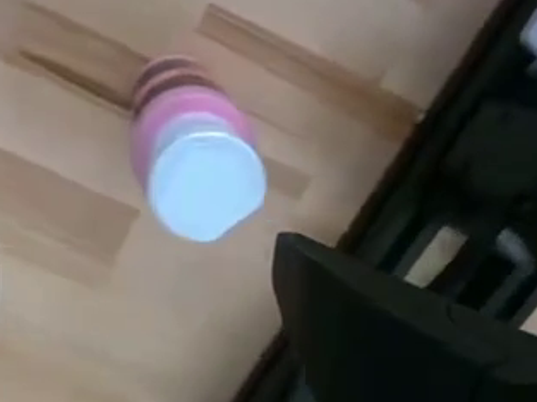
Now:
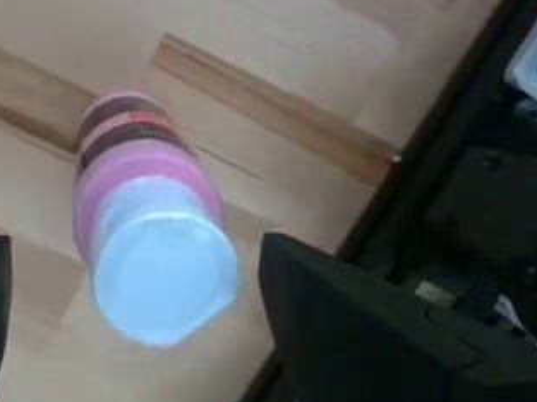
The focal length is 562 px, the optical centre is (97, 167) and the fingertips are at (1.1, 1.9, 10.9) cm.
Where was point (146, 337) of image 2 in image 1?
[191, 232]
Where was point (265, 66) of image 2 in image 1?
[299, 32]
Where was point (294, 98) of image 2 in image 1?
[326, 62]
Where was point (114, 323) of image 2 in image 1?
[169, 226]
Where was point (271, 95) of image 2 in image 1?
[305, 58]
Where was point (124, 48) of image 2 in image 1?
[173, 18]
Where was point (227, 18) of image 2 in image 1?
out of view
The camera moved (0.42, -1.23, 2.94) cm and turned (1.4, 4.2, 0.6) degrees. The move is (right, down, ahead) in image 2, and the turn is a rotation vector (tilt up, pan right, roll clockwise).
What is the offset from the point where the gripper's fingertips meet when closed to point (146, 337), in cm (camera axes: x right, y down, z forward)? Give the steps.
In image 1: (191, 232)
Lens distortion: small
Without the rotation = (191, 232) rotated by (-1.4, -4.2, -0.6) degrees = (150, 245)
Shift in y = 245 − 337 = -92 px
Pixels from centre = 245 − 167 = 78 px
Depth = (focal length × move down − pixels from centre × move ahead) / shift = (562 × (-1.23) − 78 × 2.94) / (-92) = (-691.26 − 229.32) / (-92) = -920.58 / (-92) = 10.0 cm
Right of the camera = (x − centre x) × depth / focal length = (146 − 97) × 10.0 / 562 = 0.9 cm
Down from the camera = (y − centre y) × depth / focal length = (337 − 167) × 10.0 / 562 = 3.0 cm
From the fingertips = (right, down, depth) − fingertips = (0.9, 3.0, 10.0) − (1.1, 1.9, 10.9) = (-0.2, 1.1, -0.9) cm
Is that point where the fingertips would close? yes
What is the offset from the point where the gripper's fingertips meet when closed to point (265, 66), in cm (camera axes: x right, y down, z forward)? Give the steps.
In image 1: (299, 32)
Lens distortion: small
Without the rotation = (299, 32) rotated by (-1.4, -4.2, -0.6) degrees = (251, 48)
Shift in y = 48 − 66 = -18 px
Pixels from centre = 48 − 167 = -119 px
Depth = (focal length × move down − pixels from centre × move ahead) / shift = (562 × (-1.23) − (-119) × 2.94) / (-18) = (-691.26 − (-349.86)) / (-18) = -341.4 / (-18) = 19.0 cm
Right of the camera = (x − centre x) × depth / focal length = (265 − 97) × 19.0 / 562 = 5.7 cm
Down from the camera = (y − centre y) × depth / focal length = (66 − 167) × 19.0 / 562 = -3.4 cm
From the fingertips = (right, down, depth) − fingertips = (5.7, -3.4, 19.0) − (1.1, 1.9, 10.9) = (4.6, -5.3, 8.1) cm
Is that point where the fingertips would close? no
